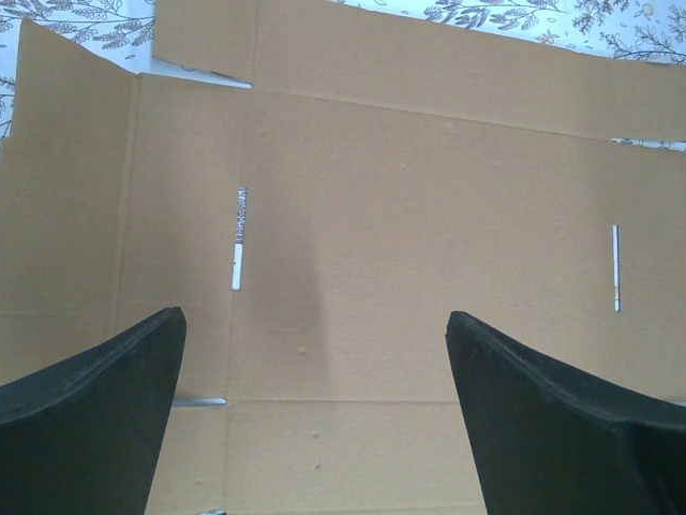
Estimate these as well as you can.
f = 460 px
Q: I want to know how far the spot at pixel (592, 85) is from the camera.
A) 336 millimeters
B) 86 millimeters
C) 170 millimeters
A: A)
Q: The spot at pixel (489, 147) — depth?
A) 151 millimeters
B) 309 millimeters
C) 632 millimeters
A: B)
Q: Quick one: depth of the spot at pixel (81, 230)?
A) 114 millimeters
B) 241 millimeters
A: B)
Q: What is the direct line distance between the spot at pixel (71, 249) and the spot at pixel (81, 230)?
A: 12 millimeters
